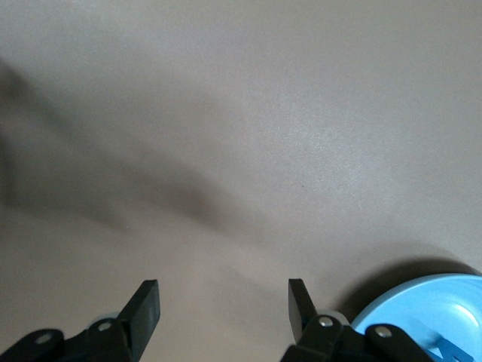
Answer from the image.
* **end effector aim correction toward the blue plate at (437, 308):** Right 18.7 centimetres, then down 6.5 centimetres.
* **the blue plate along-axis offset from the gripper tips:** 8.7 centimetres.
